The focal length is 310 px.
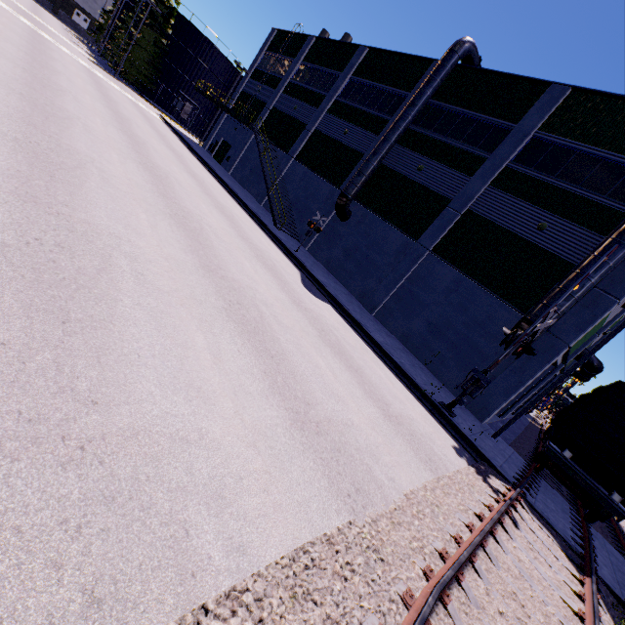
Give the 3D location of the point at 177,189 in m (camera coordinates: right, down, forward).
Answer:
(-5.83, -5.28, 13.47)

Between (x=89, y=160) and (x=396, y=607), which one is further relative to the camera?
(x=89, y=160)

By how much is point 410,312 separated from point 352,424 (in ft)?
40.3

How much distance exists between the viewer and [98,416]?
3242 millimetres

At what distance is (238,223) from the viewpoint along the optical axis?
54.0 feet

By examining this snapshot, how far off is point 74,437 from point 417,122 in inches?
953

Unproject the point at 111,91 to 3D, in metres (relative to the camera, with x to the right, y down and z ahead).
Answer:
(-17.05, -18.79, 26.55)

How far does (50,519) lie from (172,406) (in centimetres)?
165

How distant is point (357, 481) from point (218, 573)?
116 inches

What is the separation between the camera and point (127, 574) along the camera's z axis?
240cm

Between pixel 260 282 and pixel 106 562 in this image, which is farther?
pixel 260 282

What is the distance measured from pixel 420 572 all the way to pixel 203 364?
14.1 feet

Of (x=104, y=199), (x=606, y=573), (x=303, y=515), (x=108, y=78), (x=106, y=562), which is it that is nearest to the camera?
(x=106, y=562)

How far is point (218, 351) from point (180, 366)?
1.03 metres

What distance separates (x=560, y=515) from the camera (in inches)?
419

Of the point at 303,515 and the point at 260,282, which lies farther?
the point at 260,282

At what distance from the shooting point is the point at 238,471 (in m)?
3.84

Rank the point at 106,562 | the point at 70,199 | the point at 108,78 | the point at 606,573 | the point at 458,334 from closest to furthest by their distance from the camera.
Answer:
the point at 106,562, the point at 70,199, the point at 606,573, the point at 458,334, the point at 108,78

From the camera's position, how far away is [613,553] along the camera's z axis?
11.2 meters

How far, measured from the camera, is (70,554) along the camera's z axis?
7.50 ft

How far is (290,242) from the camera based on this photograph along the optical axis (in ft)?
70.1

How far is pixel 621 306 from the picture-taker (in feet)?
51.8

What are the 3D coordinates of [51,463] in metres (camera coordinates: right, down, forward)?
(-2.22, 1.28, 2.65)
